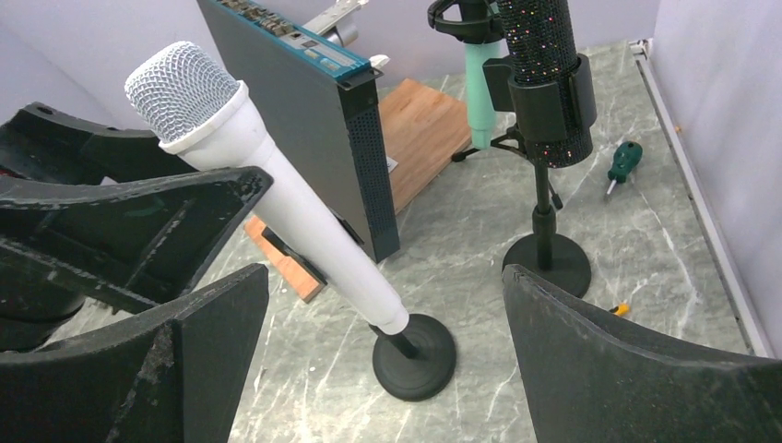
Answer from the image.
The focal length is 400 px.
What's the fingertip-to-target distance if the target is the white plastic microphone (centimetres)? A rough figure will do. Don't use digits.
Eleven centimetres
